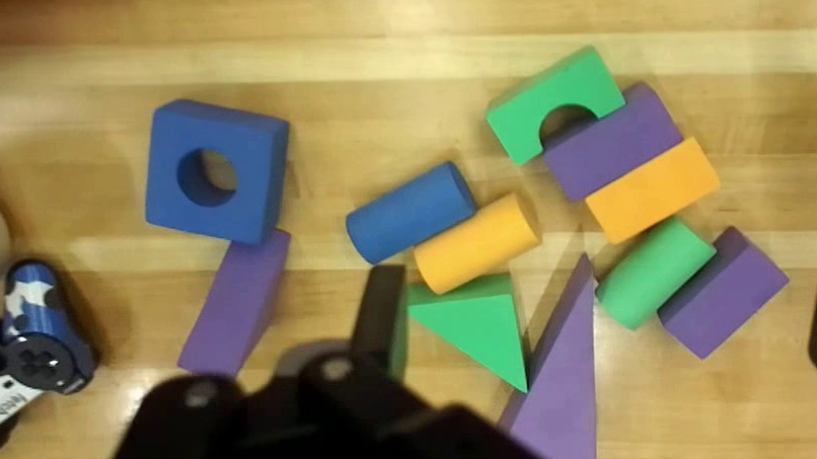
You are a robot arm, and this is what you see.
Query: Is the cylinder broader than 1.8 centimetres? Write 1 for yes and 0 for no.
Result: 1
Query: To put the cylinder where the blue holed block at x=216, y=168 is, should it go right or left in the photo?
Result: left
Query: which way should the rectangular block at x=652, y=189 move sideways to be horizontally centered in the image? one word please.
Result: left
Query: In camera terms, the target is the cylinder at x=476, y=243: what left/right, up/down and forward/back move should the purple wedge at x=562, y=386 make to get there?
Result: left 5.7 centimetres, then up 9.8 centimetres, then back 4.1 centimetres
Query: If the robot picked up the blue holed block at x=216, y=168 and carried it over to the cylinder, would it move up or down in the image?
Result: down
